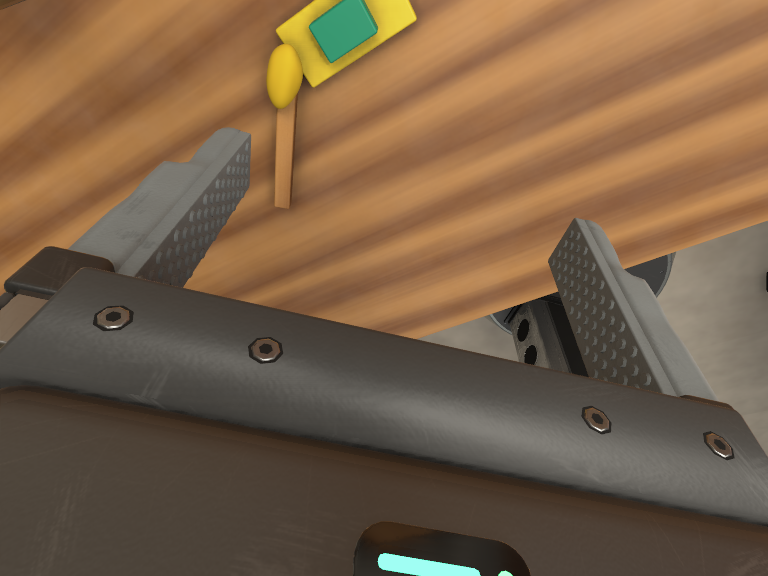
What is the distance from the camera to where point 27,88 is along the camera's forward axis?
0.38 meters

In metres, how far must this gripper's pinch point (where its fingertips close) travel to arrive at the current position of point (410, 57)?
0.26

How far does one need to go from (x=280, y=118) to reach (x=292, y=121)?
0.01 meters

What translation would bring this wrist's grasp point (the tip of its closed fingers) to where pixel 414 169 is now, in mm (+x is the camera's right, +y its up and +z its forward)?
(20, 86, 270)

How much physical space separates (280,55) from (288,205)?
0.473ft

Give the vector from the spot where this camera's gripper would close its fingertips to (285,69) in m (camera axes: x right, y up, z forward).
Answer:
(-0.086, 0.139, 0.183)

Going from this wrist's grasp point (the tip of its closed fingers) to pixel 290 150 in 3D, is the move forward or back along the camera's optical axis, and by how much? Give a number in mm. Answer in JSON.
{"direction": "forward", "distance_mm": 248}

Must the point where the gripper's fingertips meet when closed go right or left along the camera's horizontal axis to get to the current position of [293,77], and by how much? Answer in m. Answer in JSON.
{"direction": "left", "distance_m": 0.081}

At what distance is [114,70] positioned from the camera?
37.0cm

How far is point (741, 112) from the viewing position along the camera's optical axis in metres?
0.37

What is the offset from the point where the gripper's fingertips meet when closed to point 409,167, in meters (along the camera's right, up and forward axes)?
(0.015, 0.087, 0.269)

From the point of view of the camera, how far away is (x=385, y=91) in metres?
0.37

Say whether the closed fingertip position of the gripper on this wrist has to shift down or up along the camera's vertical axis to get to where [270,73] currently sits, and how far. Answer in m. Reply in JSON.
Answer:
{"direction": "up", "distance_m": 0.138}

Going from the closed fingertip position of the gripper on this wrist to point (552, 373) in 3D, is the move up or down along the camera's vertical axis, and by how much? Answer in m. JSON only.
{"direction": "down", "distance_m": 0.044}

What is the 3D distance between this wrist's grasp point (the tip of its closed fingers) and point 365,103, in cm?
26.7

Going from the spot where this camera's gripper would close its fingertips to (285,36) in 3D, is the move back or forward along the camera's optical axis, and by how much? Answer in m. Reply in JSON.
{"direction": "forward", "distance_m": 0.189}

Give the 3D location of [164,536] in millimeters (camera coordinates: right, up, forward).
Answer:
(-21, -24, 41)

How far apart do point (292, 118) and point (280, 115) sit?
0.01m

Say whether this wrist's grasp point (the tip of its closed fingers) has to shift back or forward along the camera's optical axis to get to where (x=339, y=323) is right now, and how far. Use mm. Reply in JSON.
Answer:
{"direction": "back", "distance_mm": 82}

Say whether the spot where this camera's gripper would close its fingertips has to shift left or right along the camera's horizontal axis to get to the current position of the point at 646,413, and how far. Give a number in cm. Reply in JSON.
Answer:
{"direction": "right", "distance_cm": 3.3}
